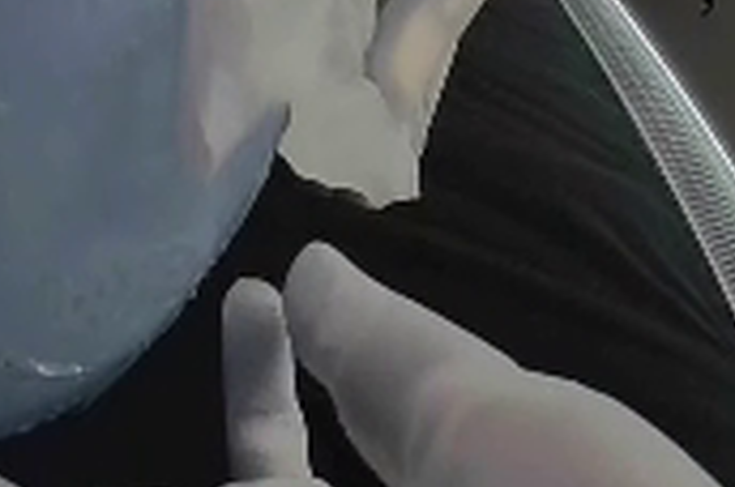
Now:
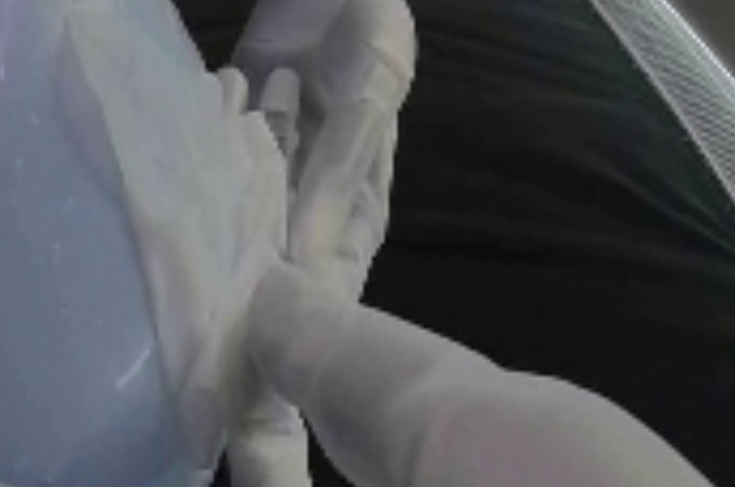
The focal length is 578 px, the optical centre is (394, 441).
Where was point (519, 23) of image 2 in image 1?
[536, 77]
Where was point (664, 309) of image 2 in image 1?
[649, 380]
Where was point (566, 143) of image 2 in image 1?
[570, 199]
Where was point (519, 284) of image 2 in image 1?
[510, 320]
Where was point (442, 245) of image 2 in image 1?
[438, 264]
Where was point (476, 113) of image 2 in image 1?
[486, 148]
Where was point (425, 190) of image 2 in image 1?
[427, 206]
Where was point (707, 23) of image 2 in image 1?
[719, 117]
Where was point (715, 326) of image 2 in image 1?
[697, 408]
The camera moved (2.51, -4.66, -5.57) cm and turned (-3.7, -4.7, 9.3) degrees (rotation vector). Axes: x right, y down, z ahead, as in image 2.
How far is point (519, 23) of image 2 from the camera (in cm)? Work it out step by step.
Match in image 1: (536, 77)
Lens distortion: too large to triangulate
Depth ≈ 161.5 cm
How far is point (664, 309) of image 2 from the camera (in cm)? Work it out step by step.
Match in image 1: (649, 380)
Lens distortion: too large to triangulate
Depth ≈ 118.6 cm
